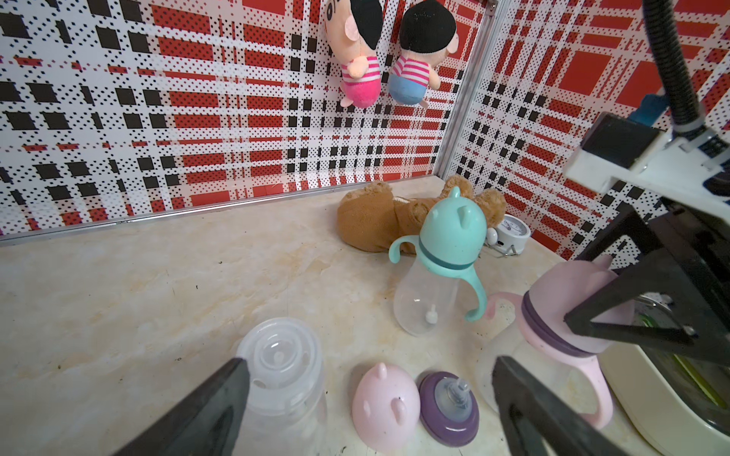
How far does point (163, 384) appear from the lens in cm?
25.0

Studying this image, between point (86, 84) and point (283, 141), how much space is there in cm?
28.8

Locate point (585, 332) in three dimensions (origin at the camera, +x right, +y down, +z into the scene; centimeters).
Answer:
(16.4, 7.6, 19.4)

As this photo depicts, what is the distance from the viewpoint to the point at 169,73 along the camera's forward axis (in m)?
0.39

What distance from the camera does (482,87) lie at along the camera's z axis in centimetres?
73.6

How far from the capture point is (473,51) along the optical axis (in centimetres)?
70.7

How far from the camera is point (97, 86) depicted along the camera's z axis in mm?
354

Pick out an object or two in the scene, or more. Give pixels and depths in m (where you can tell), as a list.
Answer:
- pink-capped baby bottle (562, 316): 0.215 m
- clear bottle (280, 366)
- mint-capped baby bottle (451, 237): 0.263 m

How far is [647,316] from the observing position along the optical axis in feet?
1.20

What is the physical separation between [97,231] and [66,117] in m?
0.15

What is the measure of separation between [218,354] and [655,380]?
0.49 metres

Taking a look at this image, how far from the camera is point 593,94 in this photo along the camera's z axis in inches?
21.96

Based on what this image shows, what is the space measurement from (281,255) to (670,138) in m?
0.43

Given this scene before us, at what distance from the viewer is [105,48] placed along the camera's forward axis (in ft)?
1.11

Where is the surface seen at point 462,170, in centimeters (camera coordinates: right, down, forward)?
(30.7, -16.7, 83.6)

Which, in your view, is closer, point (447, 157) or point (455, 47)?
point (455, 47)

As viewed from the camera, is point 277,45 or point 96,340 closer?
point 96,340

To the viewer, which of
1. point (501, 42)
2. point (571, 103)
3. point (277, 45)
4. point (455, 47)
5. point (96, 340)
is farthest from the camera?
point (501, 42)
